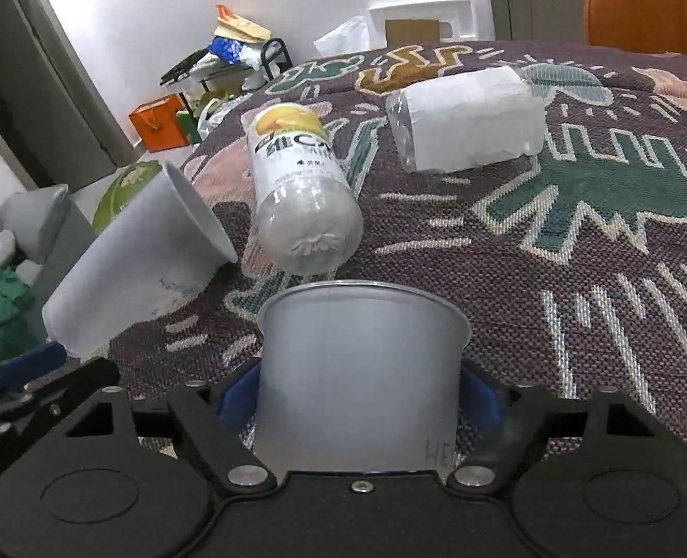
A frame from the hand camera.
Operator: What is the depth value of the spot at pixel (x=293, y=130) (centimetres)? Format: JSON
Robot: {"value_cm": 24.0}
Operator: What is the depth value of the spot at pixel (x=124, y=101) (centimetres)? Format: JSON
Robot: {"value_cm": 215.3}
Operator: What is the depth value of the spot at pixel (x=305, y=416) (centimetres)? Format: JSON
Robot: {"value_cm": 10.5}
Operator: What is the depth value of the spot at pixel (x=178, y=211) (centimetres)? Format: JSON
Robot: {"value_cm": 20.8}
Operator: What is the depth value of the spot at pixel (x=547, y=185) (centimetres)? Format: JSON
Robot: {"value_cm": 22.5}
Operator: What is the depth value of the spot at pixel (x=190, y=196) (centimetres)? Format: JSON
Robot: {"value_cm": 25.5}
